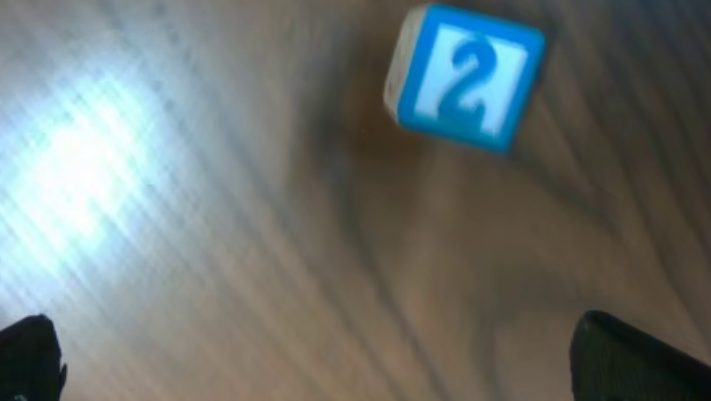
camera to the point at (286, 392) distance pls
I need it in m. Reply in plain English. Around 0.190 metres.
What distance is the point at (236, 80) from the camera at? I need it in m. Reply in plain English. 0.155 metres.
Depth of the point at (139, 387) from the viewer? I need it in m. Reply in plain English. About 0.187 metres.
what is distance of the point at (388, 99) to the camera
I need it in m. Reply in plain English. About 0.148 metres from the camera.
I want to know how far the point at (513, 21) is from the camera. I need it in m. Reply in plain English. The camera is 0.155 metres from the point at (513, 21).
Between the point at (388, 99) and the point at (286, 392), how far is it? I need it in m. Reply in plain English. roughly 0.111 metres
